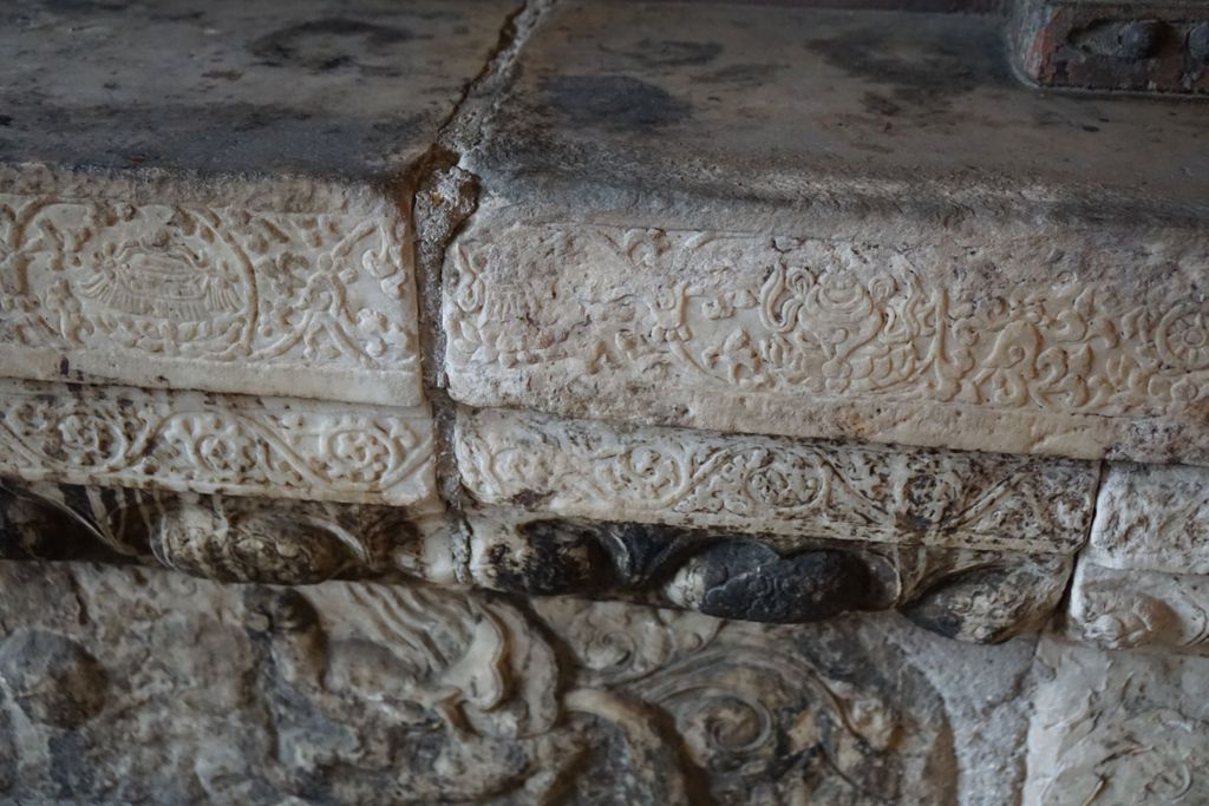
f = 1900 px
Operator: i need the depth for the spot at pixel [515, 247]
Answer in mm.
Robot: 1818 mm from the camera.
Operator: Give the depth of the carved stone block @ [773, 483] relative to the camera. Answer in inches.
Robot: About 74.6 in from the camera.
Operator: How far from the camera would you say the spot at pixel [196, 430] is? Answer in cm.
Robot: Estimated at 194.5 cm.
